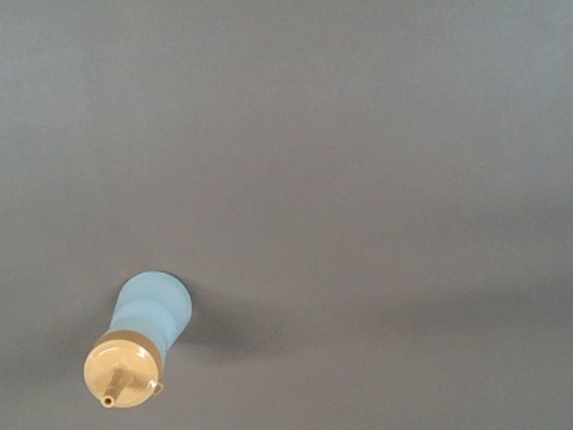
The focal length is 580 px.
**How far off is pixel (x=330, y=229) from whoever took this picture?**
Looks like 22 in.

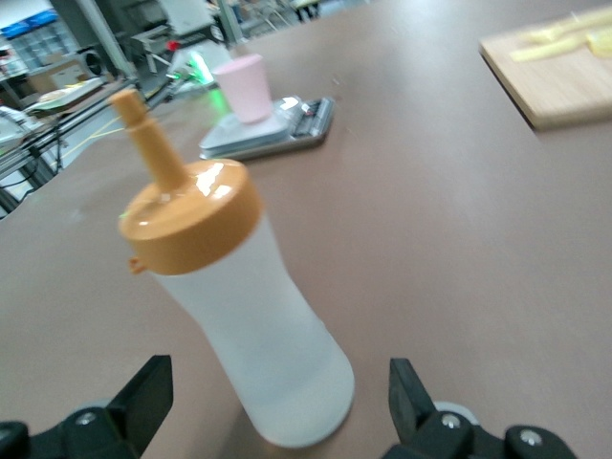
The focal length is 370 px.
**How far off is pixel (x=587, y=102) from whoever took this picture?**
Looks like 15 in.

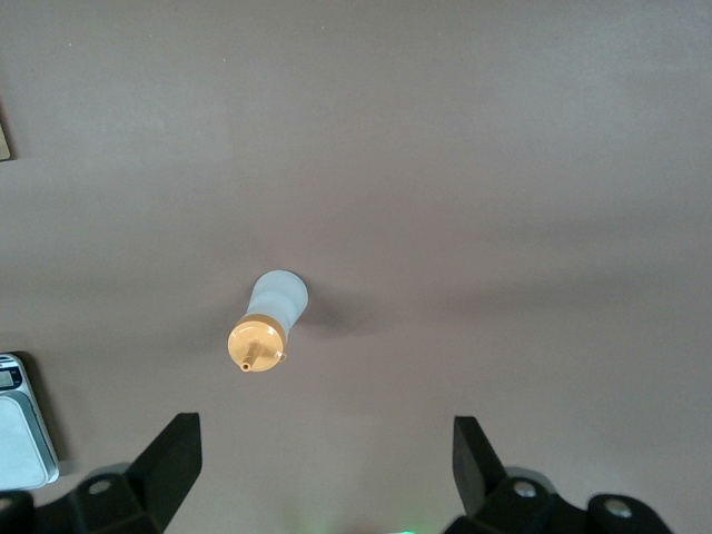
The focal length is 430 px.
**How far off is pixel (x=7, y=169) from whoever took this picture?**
Looks like 21 in.

